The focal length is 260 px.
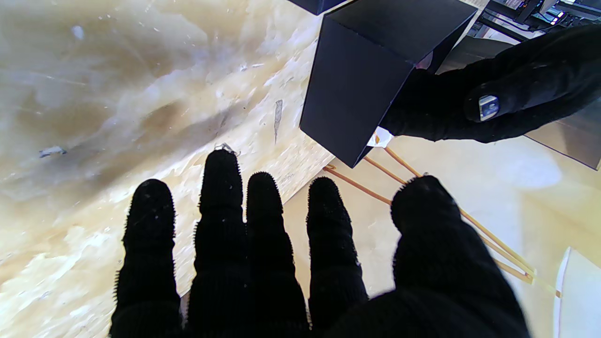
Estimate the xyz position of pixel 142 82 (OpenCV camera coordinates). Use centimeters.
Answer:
(-6.9, -4.0, 12.1)

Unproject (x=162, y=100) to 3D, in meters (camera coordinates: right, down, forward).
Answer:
(-0.067, -0.035, 0.135)

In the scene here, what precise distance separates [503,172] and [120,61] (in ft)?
2.289

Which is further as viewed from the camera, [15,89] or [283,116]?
[283,116]

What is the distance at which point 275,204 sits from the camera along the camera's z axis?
4.73 inches

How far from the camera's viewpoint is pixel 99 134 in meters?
0.121

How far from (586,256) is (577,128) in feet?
1.043

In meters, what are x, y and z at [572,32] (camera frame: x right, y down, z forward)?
(0.187, -0.089, 0.164)

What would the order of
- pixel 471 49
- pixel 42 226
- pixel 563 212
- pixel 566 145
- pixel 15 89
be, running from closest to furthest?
pixel 15 89
pixel 42 226
pixel 563 212
pixel 566 145
pixel 471 49

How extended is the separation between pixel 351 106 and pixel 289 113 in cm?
6.5

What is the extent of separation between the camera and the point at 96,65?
3.98 inches

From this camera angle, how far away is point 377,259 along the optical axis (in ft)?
1.487

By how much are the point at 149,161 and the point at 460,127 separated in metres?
0.222

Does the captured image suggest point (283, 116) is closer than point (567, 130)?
Yes

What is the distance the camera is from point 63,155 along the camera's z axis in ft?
0.375

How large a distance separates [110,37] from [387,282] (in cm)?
48.0

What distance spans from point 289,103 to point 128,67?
14.9 centimetres

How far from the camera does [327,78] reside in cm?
21.9

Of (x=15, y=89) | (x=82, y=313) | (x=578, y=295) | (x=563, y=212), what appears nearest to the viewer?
(x=15, y=89)

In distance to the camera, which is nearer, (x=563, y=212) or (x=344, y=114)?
(x=344, y=114)

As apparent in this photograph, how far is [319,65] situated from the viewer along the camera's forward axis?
21.8cm

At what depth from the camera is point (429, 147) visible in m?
0.596

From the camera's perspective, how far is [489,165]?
56.1cm
